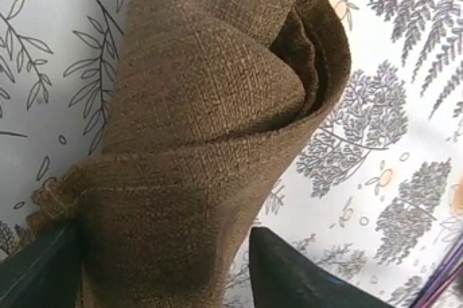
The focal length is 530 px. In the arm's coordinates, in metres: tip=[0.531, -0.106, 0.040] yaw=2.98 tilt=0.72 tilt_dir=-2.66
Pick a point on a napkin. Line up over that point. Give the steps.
Napkin: pixel (236, 59)
Spot straight below the gripper: (162, 236)
Error right in the picture ≈ 0.010 m
Error up in the picture ≈ 0.053 m
Picture right, in the arm's axes = (cos(yaw), sin(yaw)) = (cos(2.98), sin(2.98)) = (-0.987, 0.161)
Picture up, in the arm's axes = (-sin(yaw), cos(yaw)) = (-0.161, -0.987)
Move = error right * picture right + error up * picture up = 0.010 * (-0.987, 0.161) + 0.053 * (-0.161, -0.987) = (-0.018, -0.051) m
Target = tip + move = (0.531, -0.106) + (-0.018, -0.051) = (0.513, -0.157) m
Length of the move = sqrt((-0.018)^2 + (-0.051)^2) = 0.054 m
Lined up before moving (within 0.02 m)? 0.054 >= 0.02, so no
